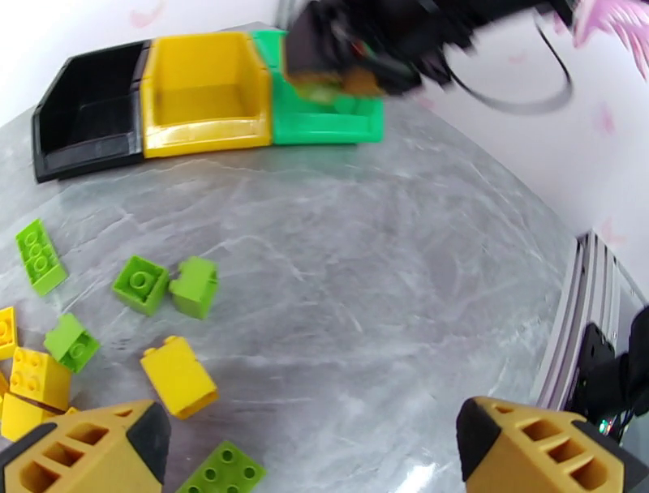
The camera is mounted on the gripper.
If a hand at the photo's centre reaches for the yellow brick located at (178, 377), does it go left or right?

left

Scanning the photo from top to bottom, which of the green brick located at (223, 470) or the yellow brick located at (178, 377) would you reach first?

the yellow brick

